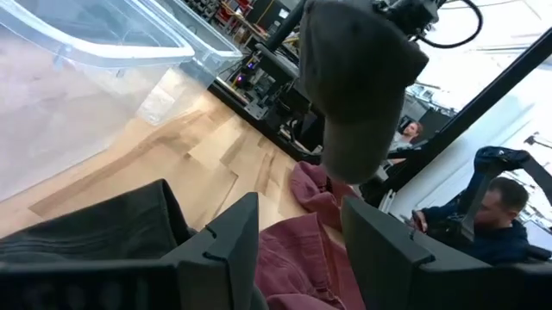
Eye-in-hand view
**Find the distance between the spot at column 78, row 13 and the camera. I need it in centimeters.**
35.8 centimeters

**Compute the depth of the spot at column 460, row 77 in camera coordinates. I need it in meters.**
3.574 meters

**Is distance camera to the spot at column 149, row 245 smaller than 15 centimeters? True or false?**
false

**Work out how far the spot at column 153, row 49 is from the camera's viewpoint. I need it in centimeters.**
23.7 centimeters

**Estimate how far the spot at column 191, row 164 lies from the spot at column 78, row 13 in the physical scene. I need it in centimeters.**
25.3 centimeters

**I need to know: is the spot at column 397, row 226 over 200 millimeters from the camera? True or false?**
false

